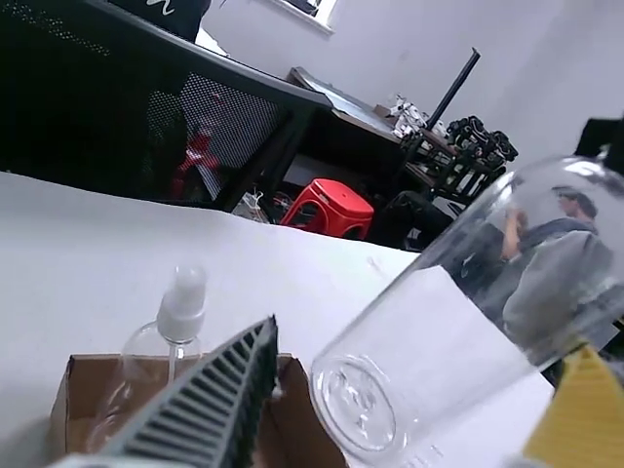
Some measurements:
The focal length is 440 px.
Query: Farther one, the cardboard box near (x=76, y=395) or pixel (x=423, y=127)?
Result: Pixel (x=423, y=127).
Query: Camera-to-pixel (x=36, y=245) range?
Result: Approx. 0.383 m.
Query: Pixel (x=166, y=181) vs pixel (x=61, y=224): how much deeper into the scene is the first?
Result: Approx. 0.207 m.
